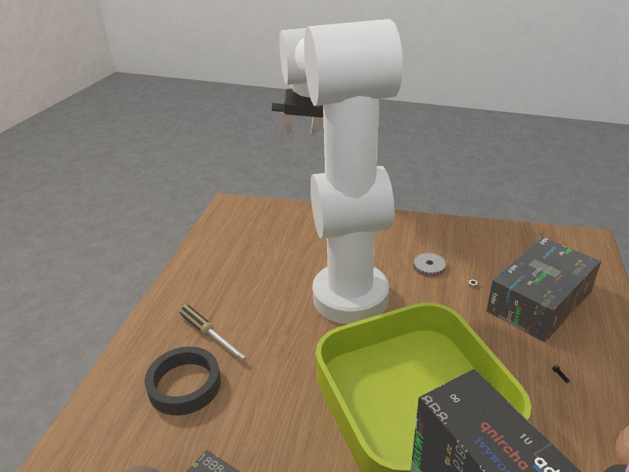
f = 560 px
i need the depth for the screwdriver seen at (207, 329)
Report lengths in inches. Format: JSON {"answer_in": 32.7}
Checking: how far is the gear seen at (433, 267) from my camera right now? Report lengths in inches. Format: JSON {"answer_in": 36.9}
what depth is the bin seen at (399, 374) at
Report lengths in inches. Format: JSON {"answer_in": 30.0}
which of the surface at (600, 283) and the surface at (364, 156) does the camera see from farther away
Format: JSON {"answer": "surface at (600, 283)"}
